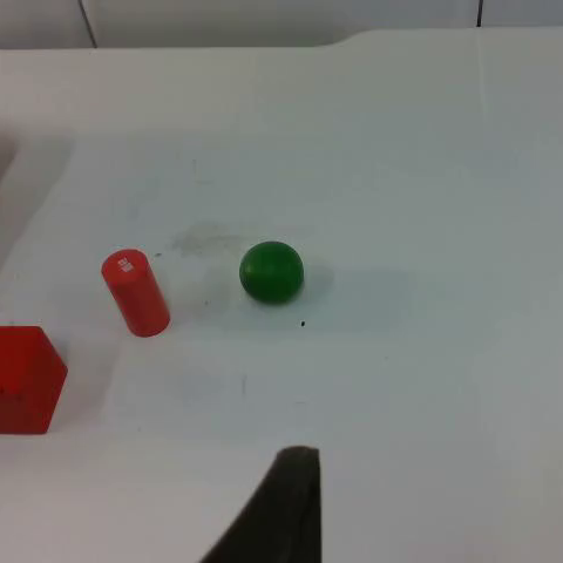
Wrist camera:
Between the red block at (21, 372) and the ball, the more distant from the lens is the ball.
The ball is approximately 0.04 metres in width.
